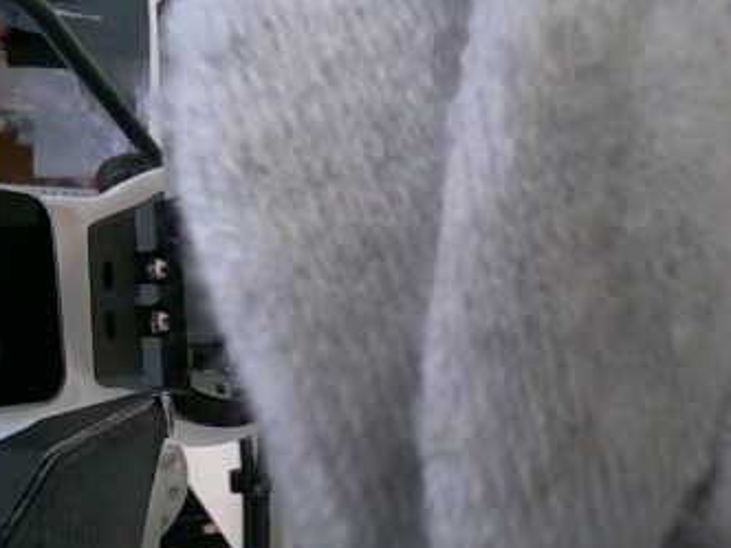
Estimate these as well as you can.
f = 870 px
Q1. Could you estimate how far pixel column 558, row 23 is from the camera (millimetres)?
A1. Seen from the camera, pixel column 558, row 23 lies at a depth of 60 millimetres.

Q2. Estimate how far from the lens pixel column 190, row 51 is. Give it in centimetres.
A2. The distance from the camera to pixel column 190, row 51 is 7.0 centimetres.

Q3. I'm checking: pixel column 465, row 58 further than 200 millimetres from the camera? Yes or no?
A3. No

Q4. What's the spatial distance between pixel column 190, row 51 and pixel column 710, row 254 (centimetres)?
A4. Pixel column 190, row 51 and pixel column 710, row 254 are 4.3 centimetres apart.

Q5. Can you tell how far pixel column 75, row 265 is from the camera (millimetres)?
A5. From the lens, pixel column 75, row 265 is about 179 millimetres away.

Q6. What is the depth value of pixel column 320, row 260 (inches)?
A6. The depth of pixel column 320, row 260 is 2.5 inches.

